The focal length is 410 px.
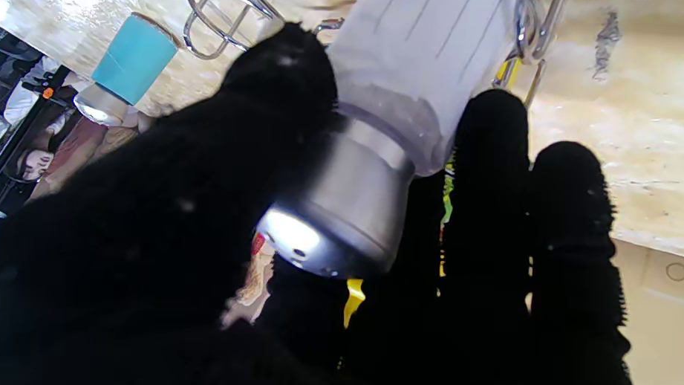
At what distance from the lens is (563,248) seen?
0.093m

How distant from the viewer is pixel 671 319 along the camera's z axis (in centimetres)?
29.0

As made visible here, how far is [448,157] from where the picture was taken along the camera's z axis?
0.110 metres

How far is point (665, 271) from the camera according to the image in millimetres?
303

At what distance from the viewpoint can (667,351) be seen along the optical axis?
283 mm

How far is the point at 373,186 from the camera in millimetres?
99

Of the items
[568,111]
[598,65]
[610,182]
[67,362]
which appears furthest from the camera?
[610,182]

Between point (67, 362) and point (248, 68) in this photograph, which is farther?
point (248, 68)

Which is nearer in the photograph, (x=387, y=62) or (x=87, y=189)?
(x=87, y=189)

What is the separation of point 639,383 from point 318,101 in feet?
1.109

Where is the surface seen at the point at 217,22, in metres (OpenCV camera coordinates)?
(-0.084, -0.116, 0.278)

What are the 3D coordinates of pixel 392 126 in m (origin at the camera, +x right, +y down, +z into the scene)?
(0.013, -0.017, 0.101)

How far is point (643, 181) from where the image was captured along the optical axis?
0.217 m

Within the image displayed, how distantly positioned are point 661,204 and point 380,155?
22.4 centimetres

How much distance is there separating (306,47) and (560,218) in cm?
7.0

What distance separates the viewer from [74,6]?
395 millimetres

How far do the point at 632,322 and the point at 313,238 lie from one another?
1.059 feet
